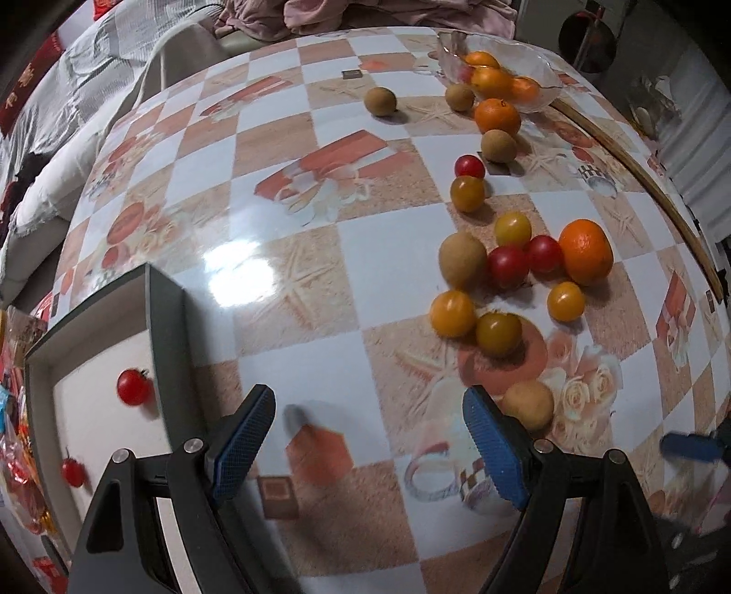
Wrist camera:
Query: Tell me the width of the yellow cherry tomato @ (452, 316) in the real world. I need it in centimeters. Roughly is fine. Tell me briefly.
Result: The yellow cherry tomato @ (452, 316) measures 2 cm across.
Query: Who's closer to the camera, the wooden strip @ (569, 112) or the yellow cherry tomato @ (452, 316)? Answer in a sentence.
Result: Comparing how far the wooden strip @ (569, 112) and the yellow cherry tomato @ (452, 316) are from the camera, the nearer is the yellow cherry tomato.
Query: What's the z-distance of the orange @ (585, 244) from the camera, in centimeters? Roughly is fine. Tell me briefly.
Result: Measured from the camera, the orange @ (585, 244) is 12 cm away.
